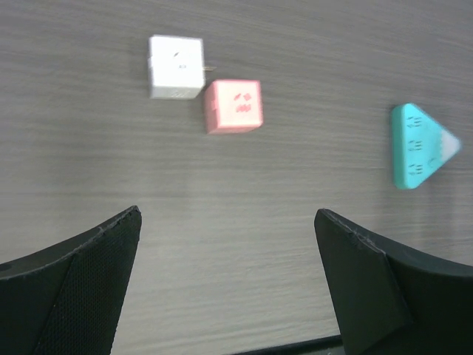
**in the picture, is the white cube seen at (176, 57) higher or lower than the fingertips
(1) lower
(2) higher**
2

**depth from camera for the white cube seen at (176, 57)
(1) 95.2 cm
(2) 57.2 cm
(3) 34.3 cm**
3

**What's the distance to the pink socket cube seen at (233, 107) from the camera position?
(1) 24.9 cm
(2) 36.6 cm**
2

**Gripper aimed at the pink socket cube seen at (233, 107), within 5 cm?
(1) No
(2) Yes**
1

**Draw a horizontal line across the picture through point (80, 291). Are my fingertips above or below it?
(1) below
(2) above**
2

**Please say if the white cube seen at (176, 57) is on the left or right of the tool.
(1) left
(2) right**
1

